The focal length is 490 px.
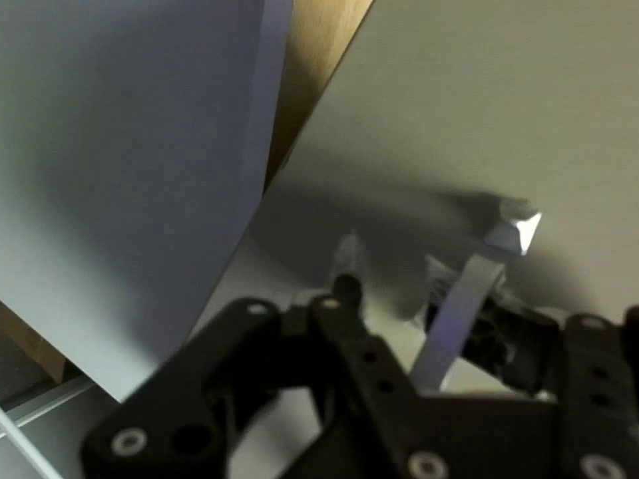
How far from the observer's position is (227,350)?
10.8 centimetres

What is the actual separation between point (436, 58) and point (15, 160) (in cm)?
55.6

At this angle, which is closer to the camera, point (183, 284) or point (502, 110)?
point (502, 110)

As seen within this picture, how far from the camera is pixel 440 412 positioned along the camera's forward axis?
90 millimetres

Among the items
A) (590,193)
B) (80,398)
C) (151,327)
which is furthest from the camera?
(80,398)

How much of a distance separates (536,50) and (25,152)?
56.0 cm

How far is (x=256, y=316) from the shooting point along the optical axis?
119 mm

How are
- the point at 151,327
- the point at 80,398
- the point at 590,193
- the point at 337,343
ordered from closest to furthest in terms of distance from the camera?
the point at 337,343 → the point at 590,193 → the point at 151,327 → the point at 80,398

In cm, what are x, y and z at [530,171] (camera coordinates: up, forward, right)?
(2.3, 17.0, 7.1)

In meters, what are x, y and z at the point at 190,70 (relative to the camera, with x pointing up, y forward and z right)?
(0.142, 0.407, -0.109)

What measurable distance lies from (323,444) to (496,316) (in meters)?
0.089

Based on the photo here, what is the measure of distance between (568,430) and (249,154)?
1.153ft

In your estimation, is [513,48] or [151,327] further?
[151,327]

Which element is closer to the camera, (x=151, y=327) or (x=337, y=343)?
(x=337, y=343)

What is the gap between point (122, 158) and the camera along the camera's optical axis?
0.460m

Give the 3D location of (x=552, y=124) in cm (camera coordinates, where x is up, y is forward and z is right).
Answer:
(3.8, 16.5, 7.7)

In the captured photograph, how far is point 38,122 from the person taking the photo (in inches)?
20.33

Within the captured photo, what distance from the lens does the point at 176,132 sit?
424 mm

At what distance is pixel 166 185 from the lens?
1.464ft

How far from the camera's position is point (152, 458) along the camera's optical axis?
0.249 ft

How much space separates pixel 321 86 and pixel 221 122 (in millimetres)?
92

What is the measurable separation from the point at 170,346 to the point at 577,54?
151 millimetres

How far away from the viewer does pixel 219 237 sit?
0.448 metres
